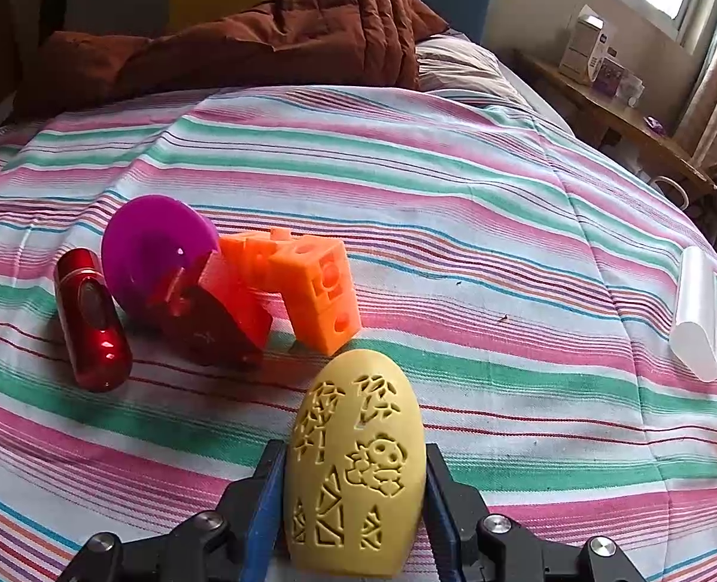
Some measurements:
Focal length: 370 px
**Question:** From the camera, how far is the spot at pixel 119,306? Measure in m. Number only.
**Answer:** 0.132

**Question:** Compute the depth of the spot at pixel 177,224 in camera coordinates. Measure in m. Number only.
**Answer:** 0.119

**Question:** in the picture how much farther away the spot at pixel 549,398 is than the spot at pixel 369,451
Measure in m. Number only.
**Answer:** 0.050

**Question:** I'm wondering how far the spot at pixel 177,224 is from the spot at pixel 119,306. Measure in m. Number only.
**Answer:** 0.048

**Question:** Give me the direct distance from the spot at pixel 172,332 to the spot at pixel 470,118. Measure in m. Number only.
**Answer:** 0.338

